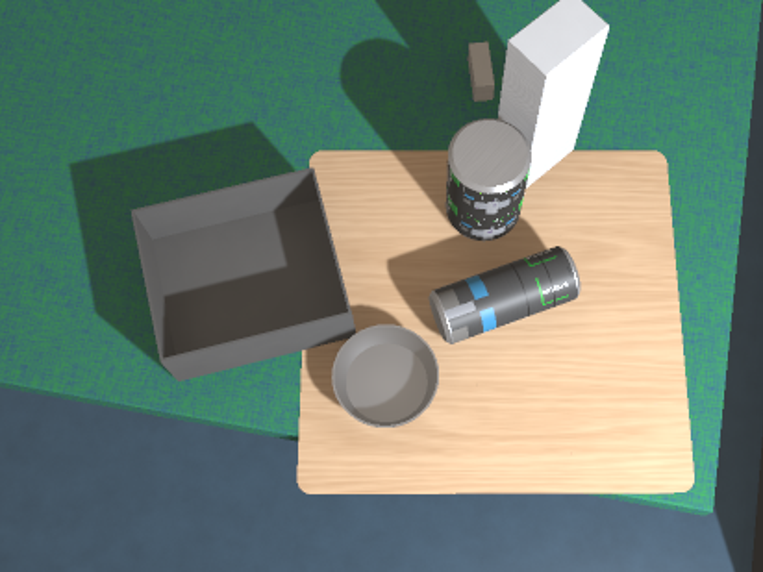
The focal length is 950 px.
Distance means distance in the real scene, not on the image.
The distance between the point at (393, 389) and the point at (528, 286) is 15.7 centimetres.
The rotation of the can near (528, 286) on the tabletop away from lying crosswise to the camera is 20 degrees.
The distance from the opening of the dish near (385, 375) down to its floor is 2.4 centimetres.
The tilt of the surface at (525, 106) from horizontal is 90 degrees.
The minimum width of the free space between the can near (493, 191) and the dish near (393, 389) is 11.7 centimetres.
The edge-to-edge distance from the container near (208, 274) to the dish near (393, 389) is 0.6 centimetres.
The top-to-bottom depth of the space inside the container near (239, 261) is 6.1 centimetres.
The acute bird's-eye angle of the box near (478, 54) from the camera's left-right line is 85 degrees.
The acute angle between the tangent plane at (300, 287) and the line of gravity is 90 degrees.
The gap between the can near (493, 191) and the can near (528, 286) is 3.7 centimetres.
